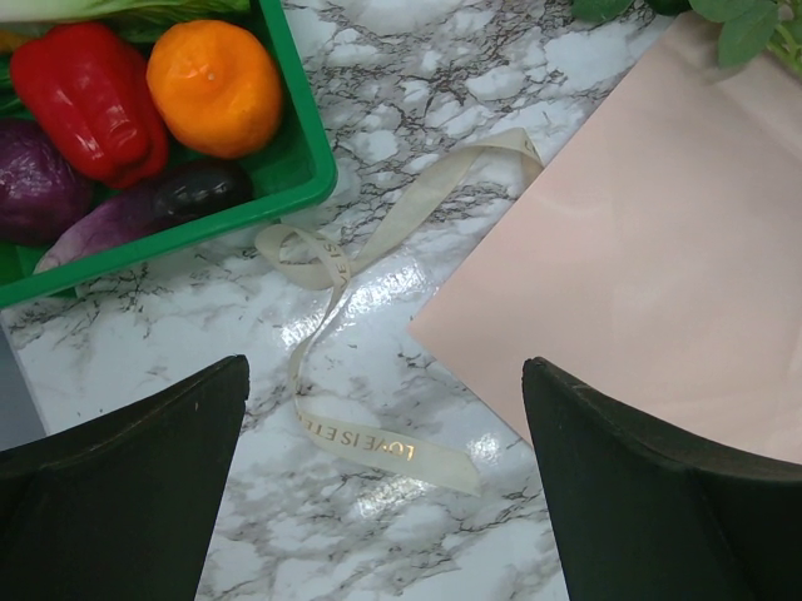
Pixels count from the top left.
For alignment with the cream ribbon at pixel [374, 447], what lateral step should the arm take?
Left by 1.4 centimetres.
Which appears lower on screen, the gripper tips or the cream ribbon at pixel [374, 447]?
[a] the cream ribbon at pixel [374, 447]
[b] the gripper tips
[a]
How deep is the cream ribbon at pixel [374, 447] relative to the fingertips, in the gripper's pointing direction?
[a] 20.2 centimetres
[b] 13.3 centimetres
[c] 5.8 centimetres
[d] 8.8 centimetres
[c]
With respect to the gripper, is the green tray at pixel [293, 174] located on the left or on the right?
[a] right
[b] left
[b]
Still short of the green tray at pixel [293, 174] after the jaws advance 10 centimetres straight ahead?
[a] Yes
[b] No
[a]
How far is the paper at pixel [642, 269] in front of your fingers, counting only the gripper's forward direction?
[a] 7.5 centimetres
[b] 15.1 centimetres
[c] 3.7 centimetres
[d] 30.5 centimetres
[b]
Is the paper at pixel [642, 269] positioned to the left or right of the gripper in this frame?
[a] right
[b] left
[a]
